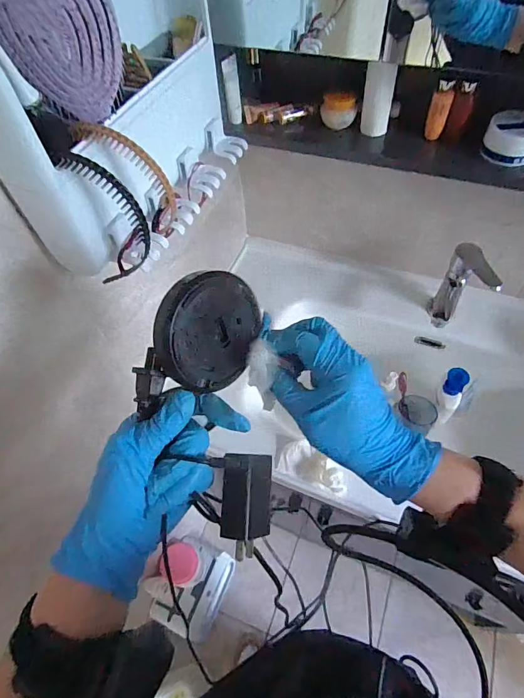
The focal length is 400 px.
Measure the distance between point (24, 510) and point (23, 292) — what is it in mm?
285

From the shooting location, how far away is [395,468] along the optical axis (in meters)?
0.282

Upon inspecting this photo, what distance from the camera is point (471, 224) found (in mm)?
754

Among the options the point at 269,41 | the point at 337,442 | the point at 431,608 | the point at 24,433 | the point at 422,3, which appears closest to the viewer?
the point at 337,442

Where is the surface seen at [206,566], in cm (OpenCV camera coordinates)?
(-15.2, 59.7, 109.6)

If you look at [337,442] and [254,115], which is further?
[254,115]

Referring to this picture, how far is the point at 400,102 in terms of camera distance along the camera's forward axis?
1.886 ft

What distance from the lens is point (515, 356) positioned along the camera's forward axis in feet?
2.511

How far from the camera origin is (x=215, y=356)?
283mm

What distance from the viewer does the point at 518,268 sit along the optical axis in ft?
2.493

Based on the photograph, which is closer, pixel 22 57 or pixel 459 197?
pixel 22 57

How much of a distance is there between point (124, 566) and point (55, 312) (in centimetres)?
31.1

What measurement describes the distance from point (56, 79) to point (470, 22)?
74.2cm

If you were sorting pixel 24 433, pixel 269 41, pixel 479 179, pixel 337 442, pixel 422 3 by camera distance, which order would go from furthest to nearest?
pixel 422 3 > pixel 269 41 > pixel 479 179 > pixel 24 433 > pixel 337 442

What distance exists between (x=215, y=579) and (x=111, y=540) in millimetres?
1019

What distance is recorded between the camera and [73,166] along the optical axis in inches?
13.63

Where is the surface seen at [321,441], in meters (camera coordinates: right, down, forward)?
(0.042, 0.066, 0.286)

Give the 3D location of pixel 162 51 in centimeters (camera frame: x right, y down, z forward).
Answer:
(-12.5, -37.3, 50.1)

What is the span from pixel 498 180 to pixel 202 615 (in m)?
1.202

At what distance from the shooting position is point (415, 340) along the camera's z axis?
838mm

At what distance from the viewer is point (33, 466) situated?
50.7cm

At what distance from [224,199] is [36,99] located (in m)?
0.539

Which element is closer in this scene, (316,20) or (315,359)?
(315,359)
